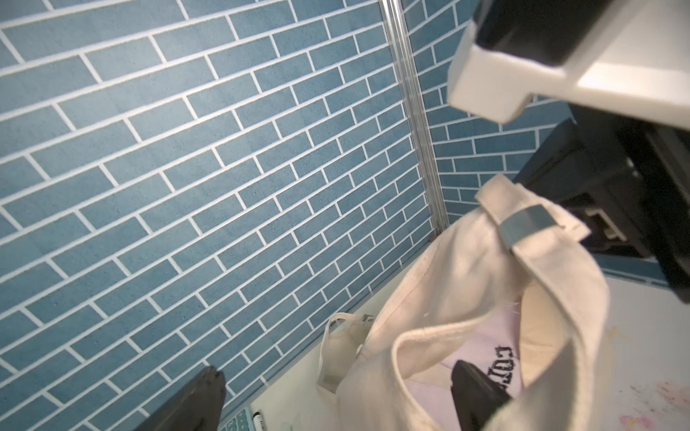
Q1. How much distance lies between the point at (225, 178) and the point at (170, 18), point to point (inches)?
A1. 9.6 in.

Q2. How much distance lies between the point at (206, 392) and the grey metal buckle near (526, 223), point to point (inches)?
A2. 5.9 in.

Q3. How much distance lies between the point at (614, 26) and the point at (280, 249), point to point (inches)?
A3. 20.9 in.

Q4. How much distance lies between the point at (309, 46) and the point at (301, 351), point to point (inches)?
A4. 25.9 in.

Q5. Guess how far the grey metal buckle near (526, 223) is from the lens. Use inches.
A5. 4.7 in.

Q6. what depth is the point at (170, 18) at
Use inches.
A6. 15.2 in.

